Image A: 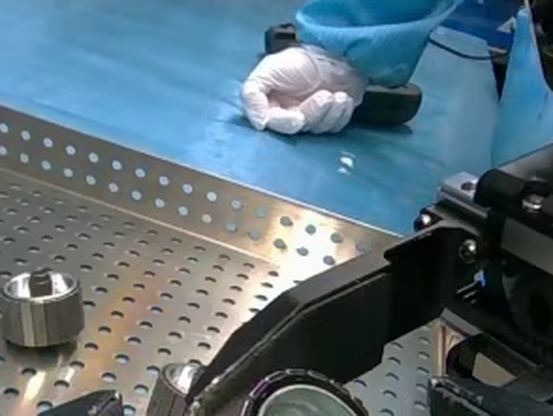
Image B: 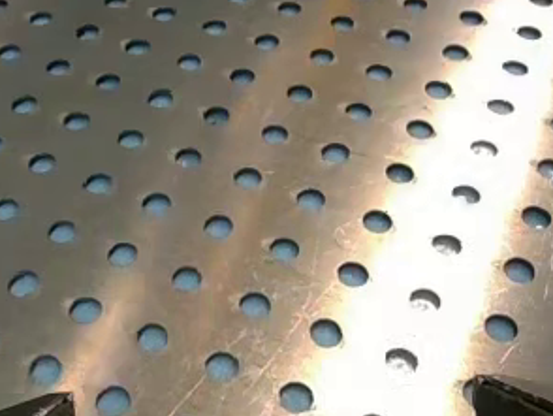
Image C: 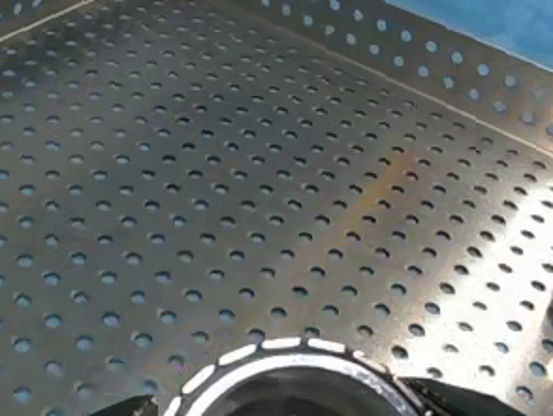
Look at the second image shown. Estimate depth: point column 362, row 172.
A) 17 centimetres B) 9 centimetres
A
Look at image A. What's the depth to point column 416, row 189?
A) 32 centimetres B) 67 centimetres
B
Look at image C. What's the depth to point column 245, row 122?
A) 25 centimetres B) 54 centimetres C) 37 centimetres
C
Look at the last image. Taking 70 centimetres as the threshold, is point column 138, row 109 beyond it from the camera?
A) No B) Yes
A
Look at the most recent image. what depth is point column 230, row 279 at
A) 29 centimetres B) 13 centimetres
A
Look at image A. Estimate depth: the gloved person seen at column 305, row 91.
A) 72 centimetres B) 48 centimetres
A
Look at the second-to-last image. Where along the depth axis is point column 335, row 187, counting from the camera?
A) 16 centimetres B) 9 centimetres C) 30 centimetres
A
